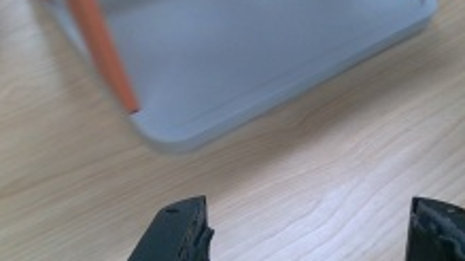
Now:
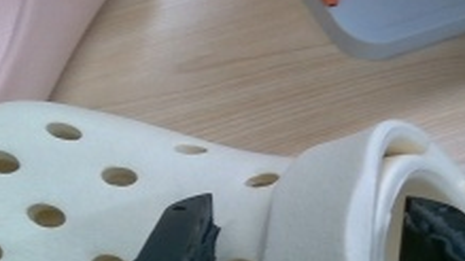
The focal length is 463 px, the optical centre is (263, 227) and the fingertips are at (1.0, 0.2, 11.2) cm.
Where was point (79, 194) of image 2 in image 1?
out of view
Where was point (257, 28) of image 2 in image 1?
[72, 141]
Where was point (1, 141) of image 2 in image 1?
out of view
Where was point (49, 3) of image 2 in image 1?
out of view
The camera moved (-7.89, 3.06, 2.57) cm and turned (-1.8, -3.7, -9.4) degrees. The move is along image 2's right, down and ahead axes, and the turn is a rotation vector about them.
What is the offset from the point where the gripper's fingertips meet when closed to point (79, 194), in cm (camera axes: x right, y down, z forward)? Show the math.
Match in image 1: out of view, so can't triangulate
Depth by eye ~ 11.6 cm
Right of the camera = (x - centre x) * depth / focal length = (79 - 263) * 11.6 / 463 = -4.6 cm
Down from the camera = (y - centre y) * depth / focal length = (194 - 227) * 11.6 / 463 = -0.8 cm
From the fingertips = (right, down, depth) - fingertips = (-4.6, -0.8, 11.6) - (1.0, 0.2, 11.2) = (-5.6, -1.0, 0.4) cm
Would the fingertips close on that exact spot? no
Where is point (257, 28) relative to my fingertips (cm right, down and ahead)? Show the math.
Match in image 1: (72, 141)
Lens distortion: small
Corrected for the turn = (72, 141) rotated by (1.8, 3.7, 9.4) degrees = (122, 101)
Parallax in x = 122 - 257 = -135 px
Pixels from centre = 122 - 263 = -141 px
Depth = (focal length * move right - pixels from centre * move ahead) / parallax = (463 * (-7.89) - (-141) * 2.57) / (-135) = (-3653.07 - (-362.37)) / (-135) = -3290.7 / (-135) = 24.4 cm
Right of the camera = (x - centre x) * depth / focal length = (257 - 263) * 24.4 / 463 = -0.3 cm
Down from the camera = (y - centre y) * depth / focal length = (28 - 227) * 24.4 / 463 = -10.5 cm
From the fingertips = (right, down, depth) - fingertips = (-0.3, -10.5, 24.4) - (1.0, 0.2, 11.2) = (-1.3, -10.7, 13.2) cm
Would the fingertips close on that exact spot? no
